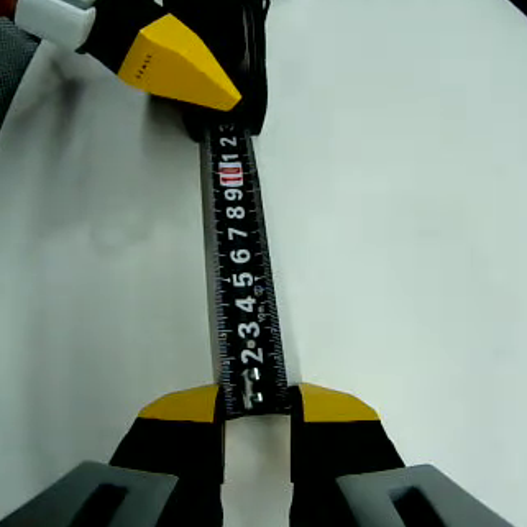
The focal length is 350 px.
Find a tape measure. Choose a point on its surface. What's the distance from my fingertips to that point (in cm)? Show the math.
Where the fingertips would meet: pixel (268, 372), depth ≈ 12.5 cm
Tape measure: pixel (247, 329), depth ≈ 11.4 cm
Forward = object depth − fingertip depth = 11.4 − 12.5 = -1.1 cm
Right of the fingertips ≈ -0.8 cm
Down from the fingertips ≈ -2.2 cm
Straight-line distance = √(forward² + right² + down²) = √((-1.1)² + (-0.8)² + (-2.2)²) = 2.6 cm
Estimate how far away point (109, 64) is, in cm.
12.4
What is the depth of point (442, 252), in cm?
14.8
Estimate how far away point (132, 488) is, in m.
0.05
